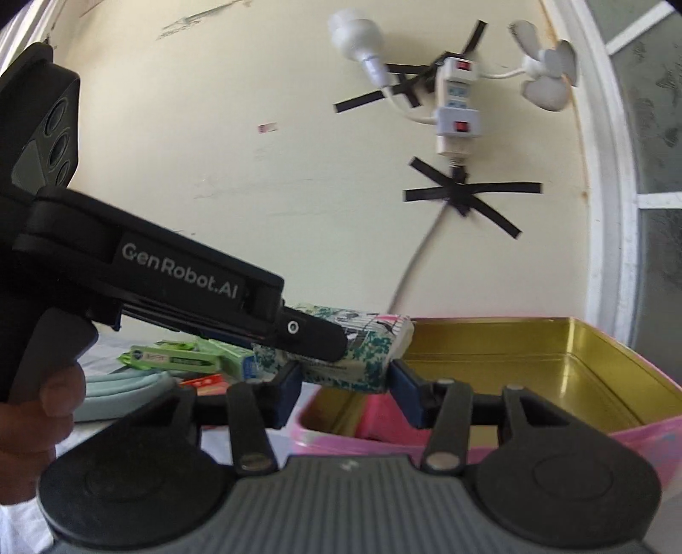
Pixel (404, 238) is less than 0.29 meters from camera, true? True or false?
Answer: false
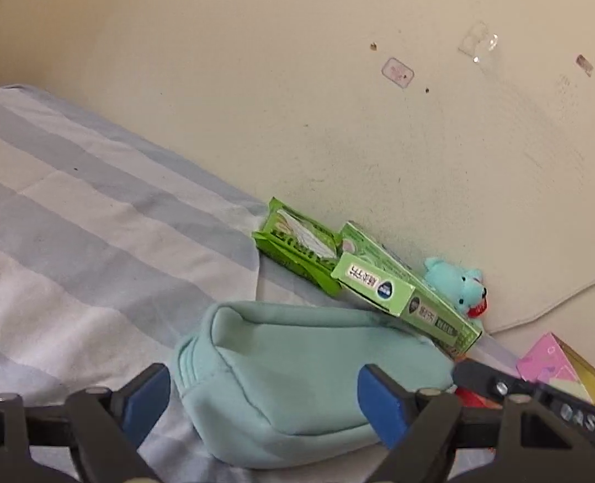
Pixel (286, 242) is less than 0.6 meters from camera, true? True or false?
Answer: true
